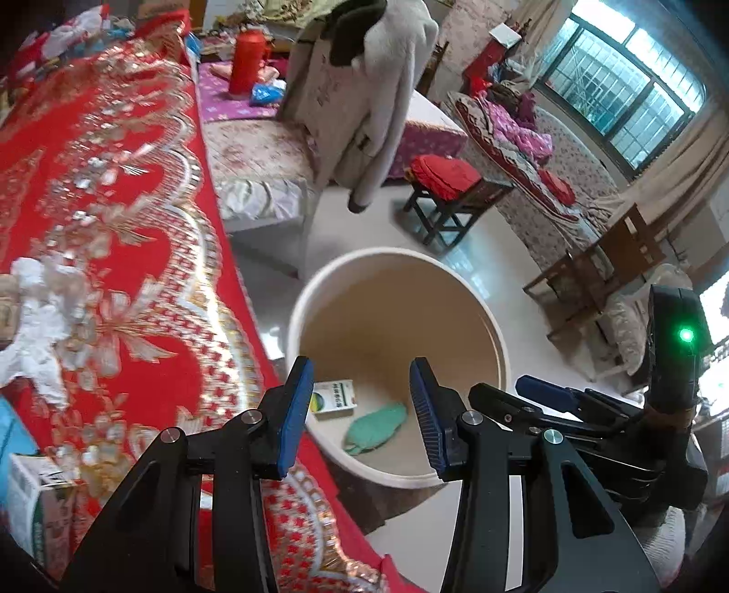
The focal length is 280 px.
The camera sees the floral-covered sofa at (547,192) at a depth of 163.6 cm.
Weighing the spot at pixel (359,429) against the red tabletop at (137,183) for camera distance, the nearer is the red tabletop at (137,183).
The camera's distance to the spot at pixel (556,277) comes out to 167.8 cm.
In camera coordinates, the spot at pixel (377,393) has a depth of 48.0 cm.
Along the camera's viewing axis, the spot at pixel (301,89) is 74.6 cm out.
Between the floral-covered sofa at (547,192) and the red tabletop at (137,183), the distance is 225.7 cm.
From where the picture was taken, the spot at pixel (315,521) is about 13.6 cm away.
Along the camera's viewing axis, the spot at pixel (210,425) is 14.3 cm out.
